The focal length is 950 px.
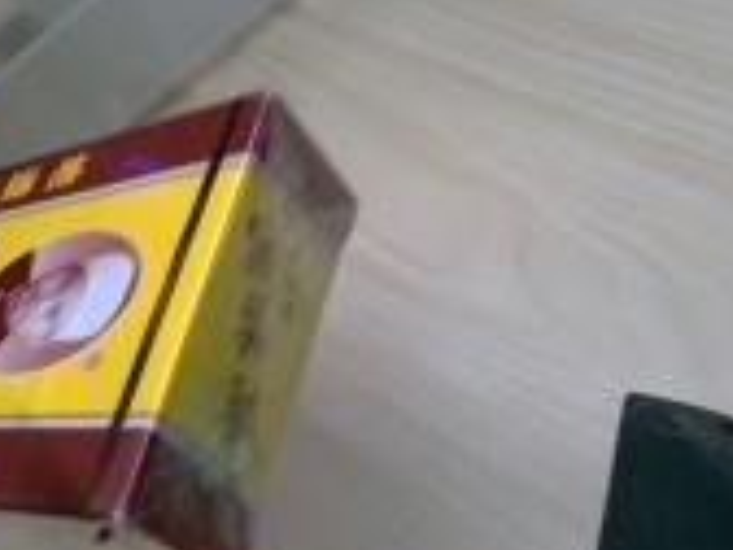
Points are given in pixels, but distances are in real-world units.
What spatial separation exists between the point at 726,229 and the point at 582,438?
5.9cm

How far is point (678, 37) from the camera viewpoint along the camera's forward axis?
0.272 meters

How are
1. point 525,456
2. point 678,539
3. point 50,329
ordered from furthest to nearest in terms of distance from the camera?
1. point 525,456
2. point 50,329
3. point 678,539

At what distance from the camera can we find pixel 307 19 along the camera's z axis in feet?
1.071

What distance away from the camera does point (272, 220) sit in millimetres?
117

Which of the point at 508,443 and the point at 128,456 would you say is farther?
the point at 508,443

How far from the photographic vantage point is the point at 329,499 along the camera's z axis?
20.5cm

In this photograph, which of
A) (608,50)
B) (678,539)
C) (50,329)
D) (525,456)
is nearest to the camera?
(678,539)

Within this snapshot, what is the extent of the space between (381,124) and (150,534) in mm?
203

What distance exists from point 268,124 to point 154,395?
38 millimetres

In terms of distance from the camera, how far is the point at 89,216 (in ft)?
0.405

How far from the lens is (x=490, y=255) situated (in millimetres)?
239

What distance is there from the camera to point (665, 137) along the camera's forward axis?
0.817 ft

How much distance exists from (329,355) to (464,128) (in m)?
0.078

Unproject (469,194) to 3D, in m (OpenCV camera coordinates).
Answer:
(0.025, -0.020, 0.255)

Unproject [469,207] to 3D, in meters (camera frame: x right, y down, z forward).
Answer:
(0.024, -0.016, 0.251)

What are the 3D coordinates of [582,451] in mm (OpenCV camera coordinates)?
(42, 36, 198)

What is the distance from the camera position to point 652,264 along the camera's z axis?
0.739 ft

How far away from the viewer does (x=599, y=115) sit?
26.0 cm

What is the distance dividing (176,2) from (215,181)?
201 millimetres

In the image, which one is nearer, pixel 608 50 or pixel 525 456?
pixel 525 456

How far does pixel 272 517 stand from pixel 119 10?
161 millimetres
